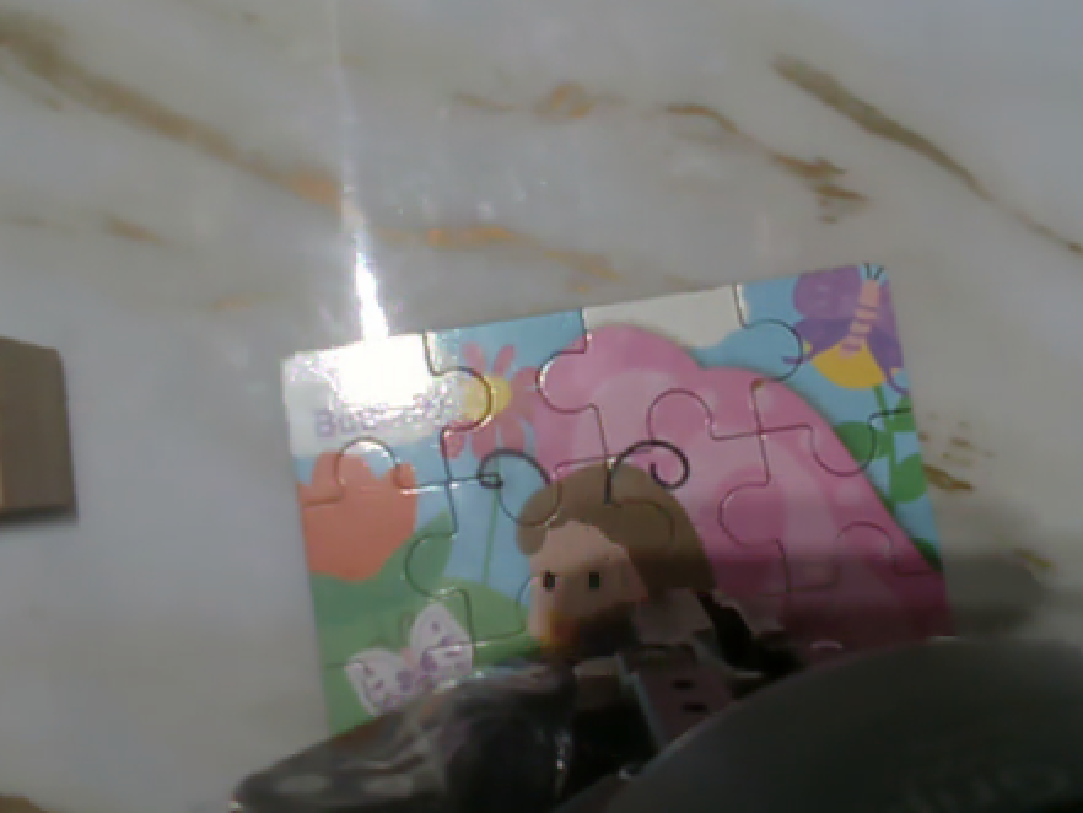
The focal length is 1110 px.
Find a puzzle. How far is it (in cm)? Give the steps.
Location: (566, 465)
Endpoints: (304, 543), (918, 449)
Span in the image = √((918 − 304)² + (543 − 449)²) = 621 px
Actual span ≈ 13.2 cm
Depth = focal length × actual span / span in the image = 1110 × 13.2 / 621 = 23.6 cm
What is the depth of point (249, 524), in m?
0.235
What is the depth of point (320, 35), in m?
0.239
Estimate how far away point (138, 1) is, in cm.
23.7
